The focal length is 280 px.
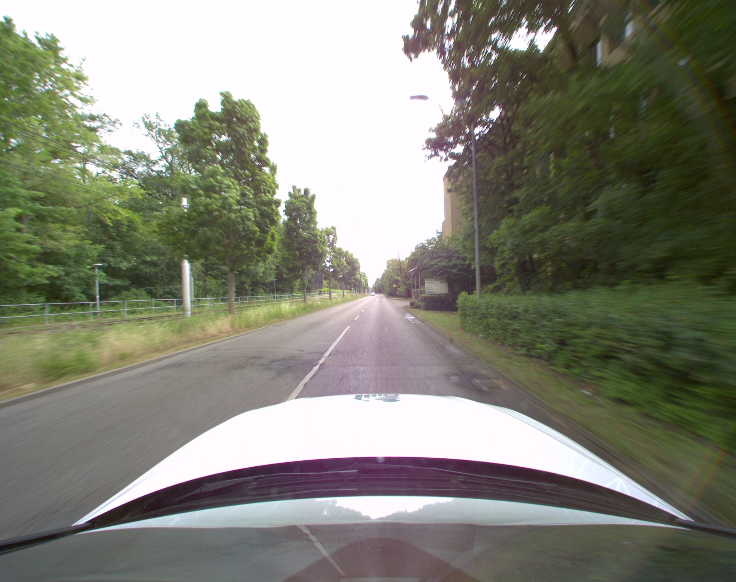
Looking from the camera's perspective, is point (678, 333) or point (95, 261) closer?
point (678, 333)

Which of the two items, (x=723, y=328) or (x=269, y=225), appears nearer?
(x=723, y=328)

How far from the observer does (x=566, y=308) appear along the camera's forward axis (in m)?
4.45

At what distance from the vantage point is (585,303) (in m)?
4.11

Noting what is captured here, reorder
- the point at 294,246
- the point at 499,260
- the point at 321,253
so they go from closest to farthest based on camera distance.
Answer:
1. the point at 499,260
2. the point at 294,246
3. the point at 321,253

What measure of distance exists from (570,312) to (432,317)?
34.5 feet

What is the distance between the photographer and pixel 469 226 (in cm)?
1004

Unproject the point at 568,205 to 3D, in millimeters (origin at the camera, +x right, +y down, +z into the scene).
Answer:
(4851, -2056, 6856)

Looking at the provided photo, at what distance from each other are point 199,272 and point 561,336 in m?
34.1

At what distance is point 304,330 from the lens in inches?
454

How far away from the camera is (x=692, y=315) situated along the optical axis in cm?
279

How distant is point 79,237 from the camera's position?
2092cm

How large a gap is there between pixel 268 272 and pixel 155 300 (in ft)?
65.8

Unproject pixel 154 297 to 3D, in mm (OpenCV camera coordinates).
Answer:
(-22013, 794, 27761)

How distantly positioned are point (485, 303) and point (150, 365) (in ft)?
28.1

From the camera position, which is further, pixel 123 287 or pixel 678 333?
pixel 123 287

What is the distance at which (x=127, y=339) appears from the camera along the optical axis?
23.1ft

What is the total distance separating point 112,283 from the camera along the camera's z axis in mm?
23213

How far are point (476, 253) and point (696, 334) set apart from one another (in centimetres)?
708

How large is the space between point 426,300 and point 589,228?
50.2 feet

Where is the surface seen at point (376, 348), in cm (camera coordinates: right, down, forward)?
(11, 161, 768)

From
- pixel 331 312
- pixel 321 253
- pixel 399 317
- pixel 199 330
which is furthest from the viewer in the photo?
pixel 321 253

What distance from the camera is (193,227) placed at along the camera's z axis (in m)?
11.5
